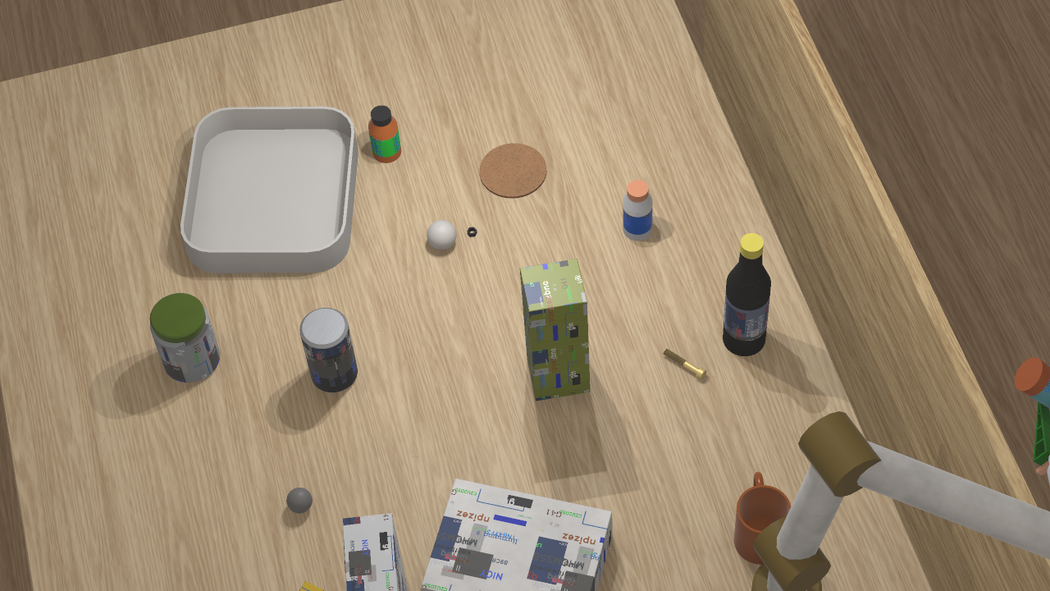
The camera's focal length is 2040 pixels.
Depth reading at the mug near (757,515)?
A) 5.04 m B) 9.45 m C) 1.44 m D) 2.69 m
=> D
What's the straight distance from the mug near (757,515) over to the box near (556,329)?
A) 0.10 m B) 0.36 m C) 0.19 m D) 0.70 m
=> B
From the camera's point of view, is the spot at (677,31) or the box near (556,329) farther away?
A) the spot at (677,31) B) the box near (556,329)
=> A
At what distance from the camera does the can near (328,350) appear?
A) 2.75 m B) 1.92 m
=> A
